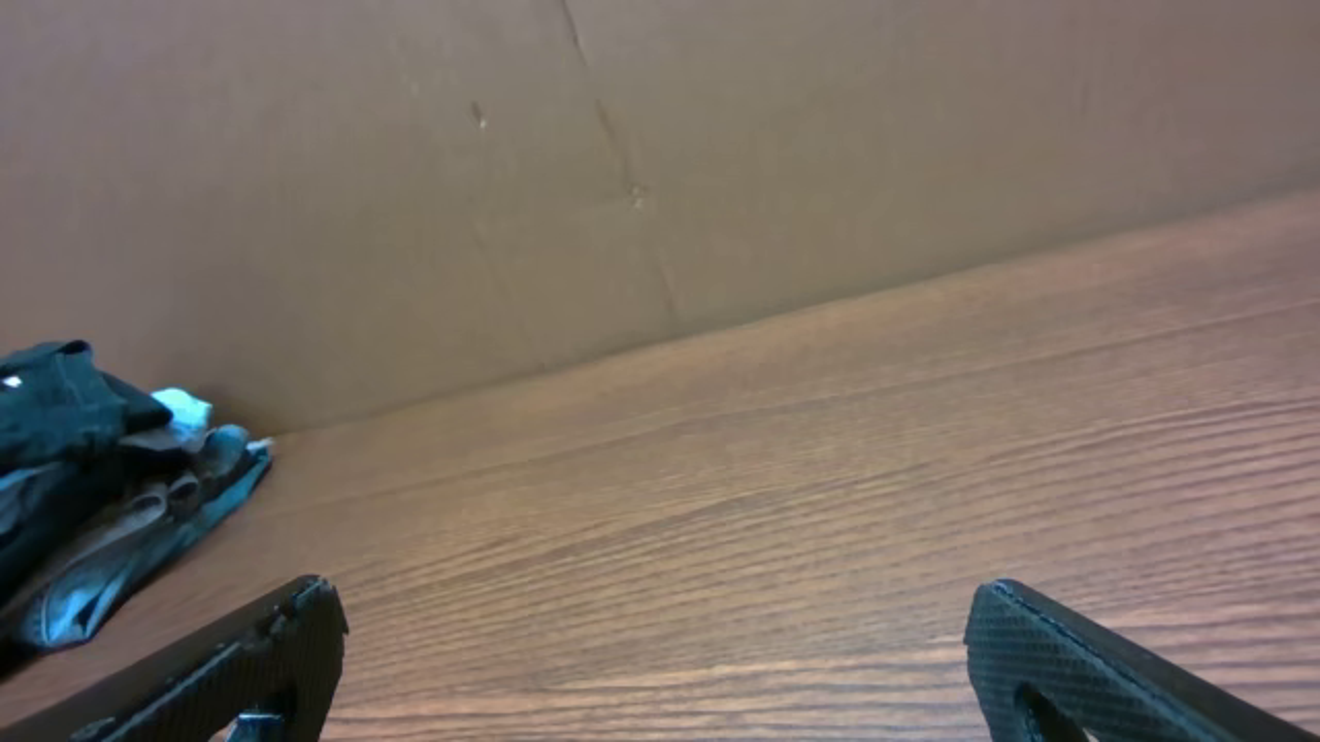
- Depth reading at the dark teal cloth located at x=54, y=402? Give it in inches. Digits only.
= 19.6
